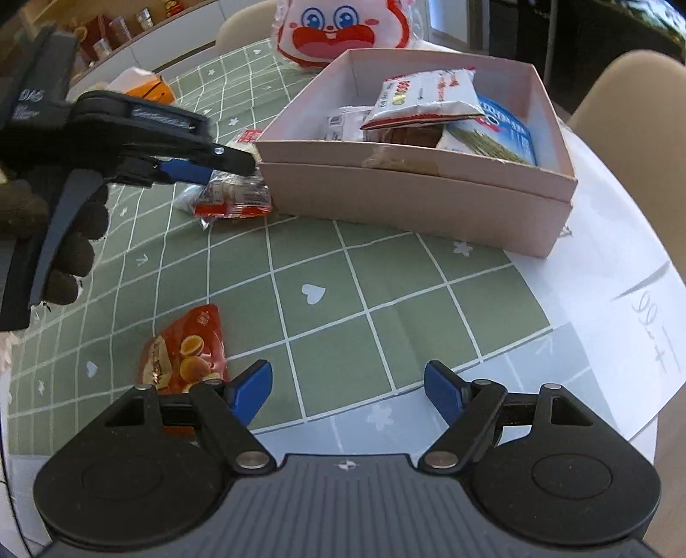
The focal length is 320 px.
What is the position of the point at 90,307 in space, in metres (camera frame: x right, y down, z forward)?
(-0.245, 0.017, 0.232)

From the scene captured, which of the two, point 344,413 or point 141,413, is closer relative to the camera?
point 141,413

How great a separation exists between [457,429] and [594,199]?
24.9cm

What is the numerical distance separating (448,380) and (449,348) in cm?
6.2

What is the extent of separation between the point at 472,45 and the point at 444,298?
329.8 centimetres

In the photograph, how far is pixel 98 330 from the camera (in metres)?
0.21

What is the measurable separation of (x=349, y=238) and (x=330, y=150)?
63mm

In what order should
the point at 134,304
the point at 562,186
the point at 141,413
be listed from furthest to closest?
1. the point at 134,304
2. the point at 562,186
3. the point at 141,413

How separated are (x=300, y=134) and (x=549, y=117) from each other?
195 mm

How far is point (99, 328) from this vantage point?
216 millimetres

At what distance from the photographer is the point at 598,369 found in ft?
0.46

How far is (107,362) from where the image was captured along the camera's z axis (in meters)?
0.20

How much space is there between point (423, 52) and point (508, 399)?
321 millimetres

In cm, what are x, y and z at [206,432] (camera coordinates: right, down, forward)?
(-3.3, 3.3, 6.5)

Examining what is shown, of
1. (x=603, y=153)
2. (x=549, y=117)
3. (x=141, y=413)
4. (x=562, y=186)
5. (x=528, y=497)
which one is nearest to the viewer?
(x=528, y=497)

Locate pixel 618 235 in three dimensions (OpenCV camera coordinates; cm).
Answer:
(21.1, -4.3, 18.0)

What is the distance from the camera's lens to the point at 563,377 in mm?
144

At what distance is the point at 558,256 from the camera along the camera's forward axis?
0.18 m

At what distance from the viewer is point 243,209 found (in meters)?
0.23

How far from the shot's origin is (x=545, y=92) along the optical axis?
18.5cm

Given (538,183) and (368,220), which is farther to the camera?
(368,220)

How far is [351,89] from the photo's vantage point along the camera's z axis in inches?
11.79
